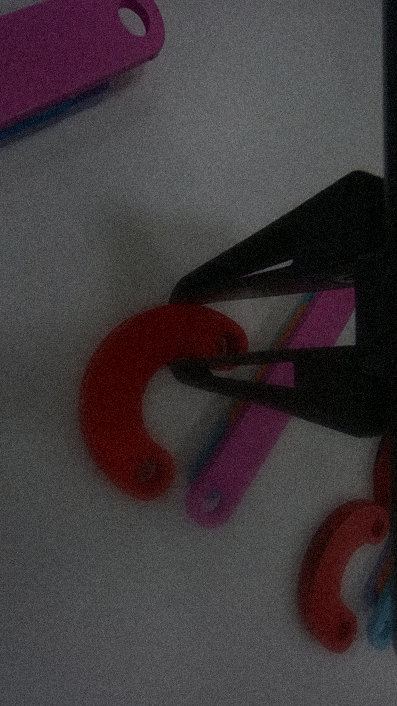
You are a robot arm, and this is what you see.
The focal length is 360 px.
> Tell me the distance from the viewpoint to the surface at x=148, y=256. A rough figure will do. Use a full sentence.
Along the camera's viewing axis, the surface at x=148, y=256 is 12 cm out.
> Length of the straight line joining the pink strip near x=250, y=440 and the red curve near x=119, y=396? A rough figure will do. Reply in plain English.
Straight-line distance, the pink strip near x=250, y=440 to the red curve near x=119, y=396: 5 cm.
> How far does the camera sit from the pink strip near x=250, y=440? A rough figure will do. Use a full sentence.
From where the picture was taken, the pink strip near x=250, y=440 is about 13 cm away.
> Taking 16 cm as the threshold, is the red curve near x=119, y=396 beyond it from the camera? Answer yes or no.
No
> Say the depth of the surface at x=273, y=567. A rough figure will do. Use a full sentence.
The range from the camera to the surface at x=273, y=567 is 16 cm.
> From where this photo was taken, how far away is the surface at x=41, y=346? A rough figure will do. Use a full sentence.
The estimated depth of the surface at x=41, y=346 from the camera is 11 cm.
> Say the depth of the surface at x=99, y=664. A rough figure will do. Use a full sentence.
The z-distance from the camera to the surface at x=99, y=664 is 12 cm.
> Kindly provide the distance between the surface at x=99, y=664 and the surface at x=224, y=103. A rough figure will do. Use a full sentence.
The vector from the surface at x=99, y=664 to the surface at x=224, y=103 has a length of 20 cm.
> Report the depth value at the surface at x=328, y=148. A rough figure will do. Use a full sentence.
The depth at the surface at x=328, y=148 is 16 cm.
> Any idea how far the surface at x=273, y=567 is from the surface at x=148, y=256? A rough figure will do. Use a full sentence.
Measured point to point, the surface at x=273, y=567 and the surface at x=148, y=256 are 14 cm apart.
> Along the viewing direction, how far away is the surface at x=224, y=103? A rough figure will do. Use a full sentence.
The z-distance from the camera to the surface at x=224, y=103 is 13 cm.
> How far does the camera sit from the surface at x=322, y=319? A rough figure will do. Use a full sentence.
From the viewpoint of this photo, the surface at x=322, y=319 is 15 cm away.
